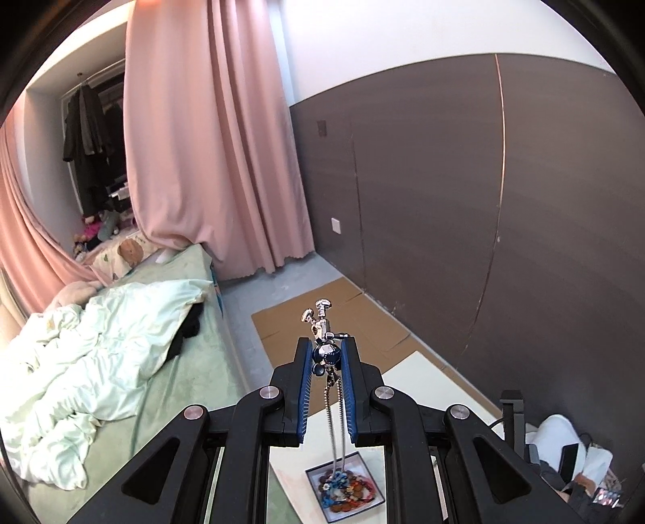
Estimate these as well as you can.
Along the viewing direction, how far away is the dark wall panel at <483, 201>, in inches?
24.0 inches.
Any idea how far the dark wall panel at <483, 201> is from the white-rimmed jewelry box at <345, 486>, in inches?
31.6 inches.
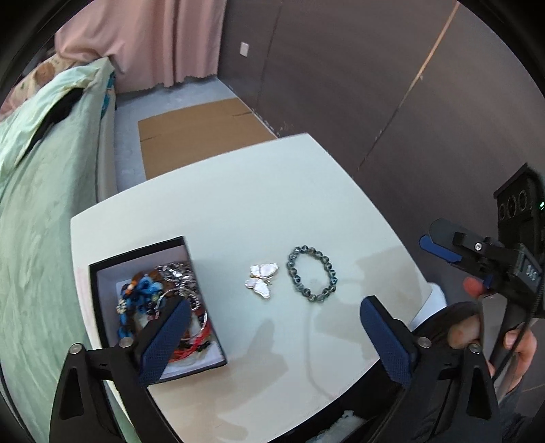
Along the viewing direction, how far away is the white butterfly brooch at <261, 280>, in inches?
9.0 inches.
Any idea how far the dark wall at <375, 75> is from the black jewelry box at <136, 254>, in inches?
29.5 inches.
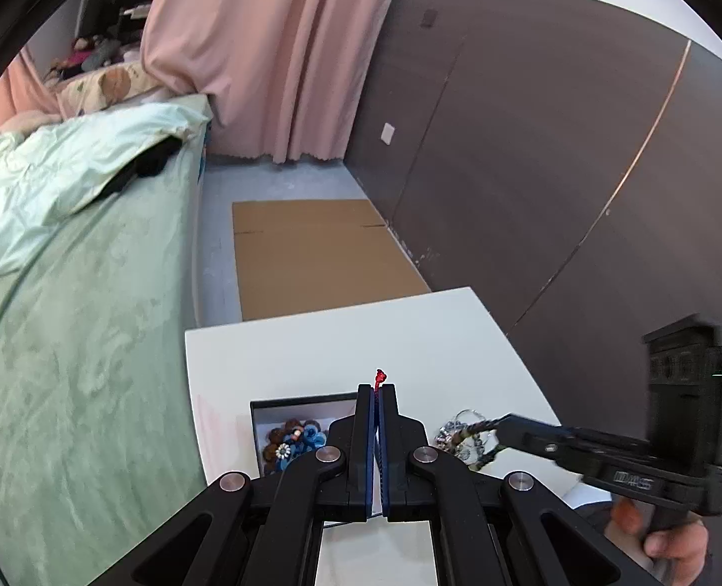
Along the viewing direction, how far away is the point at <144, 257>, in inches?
15.6 inches.
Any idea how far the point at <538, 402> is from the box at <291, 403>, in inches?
13.6 inches.
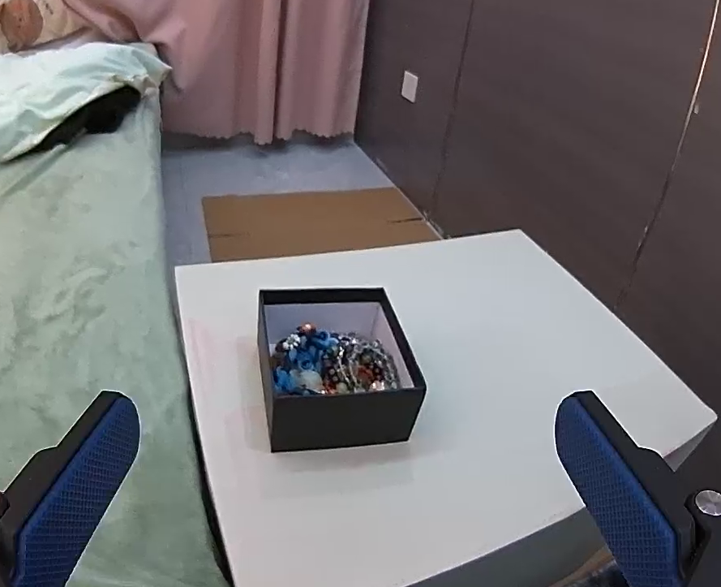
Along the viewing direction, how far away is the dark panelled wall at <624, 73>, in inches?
31.4 inches.
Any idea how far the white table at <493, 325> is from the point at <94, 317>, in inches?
15.3 inches.
